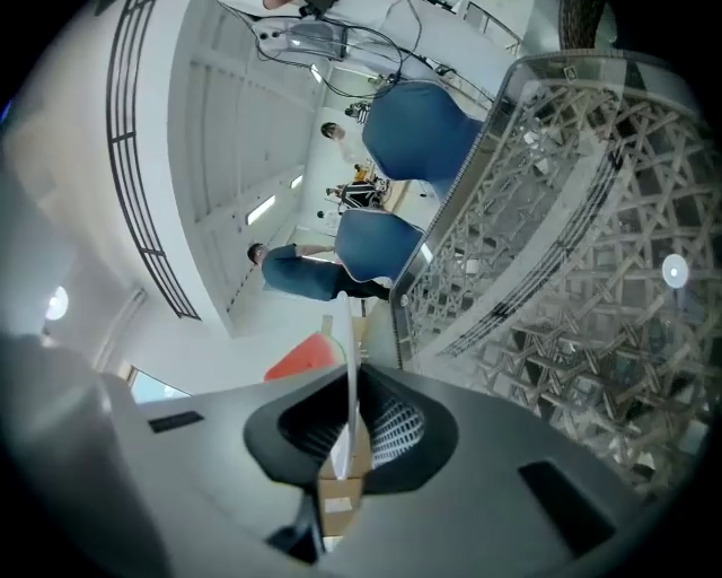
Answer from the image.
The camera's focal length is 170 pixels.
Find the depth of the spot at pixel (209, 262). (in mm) 2094mm.
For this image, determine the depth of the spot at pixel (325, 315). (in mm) 3856mm.
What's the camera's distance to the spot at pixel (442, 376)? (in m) 0.246m.
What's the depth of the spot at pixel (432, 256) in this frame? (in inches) 13.9in.
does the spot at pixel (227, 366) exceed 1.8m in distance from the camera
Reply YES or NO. YES.
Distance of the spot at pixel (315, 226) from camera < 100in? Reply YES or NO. NO.
